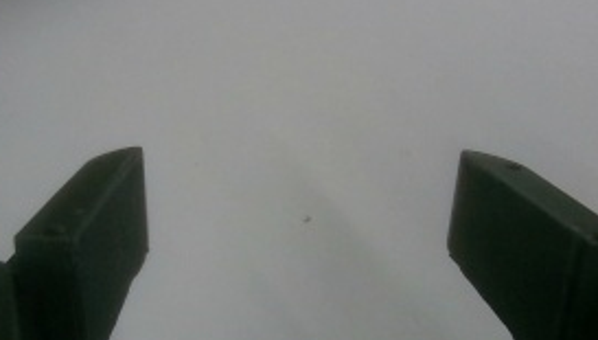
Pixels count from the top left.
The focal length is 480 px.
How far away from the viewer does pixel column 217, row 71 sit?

Estimated at 26.0cm.

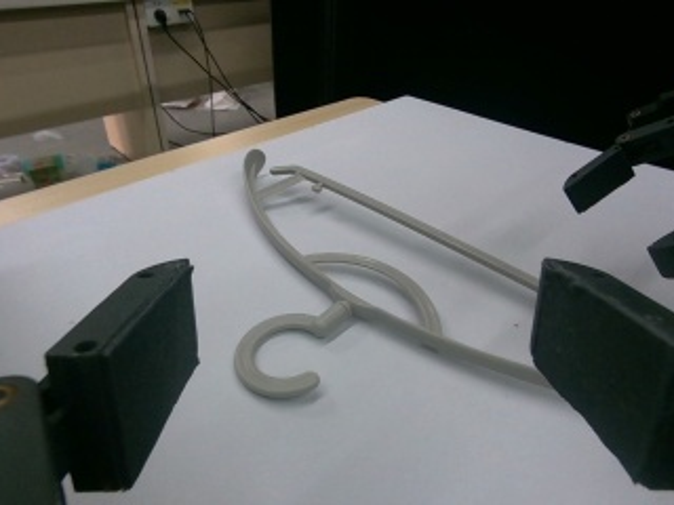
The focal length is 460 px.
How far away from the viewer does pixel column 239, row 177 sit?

Estimated at 47.1cm.

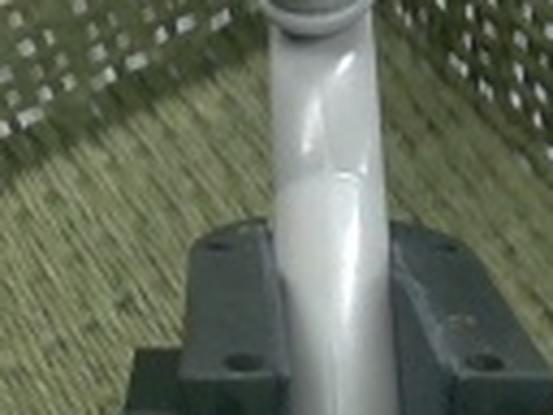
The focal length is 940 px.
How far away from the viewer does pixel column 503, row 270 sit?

Estimated at 29.1cm.

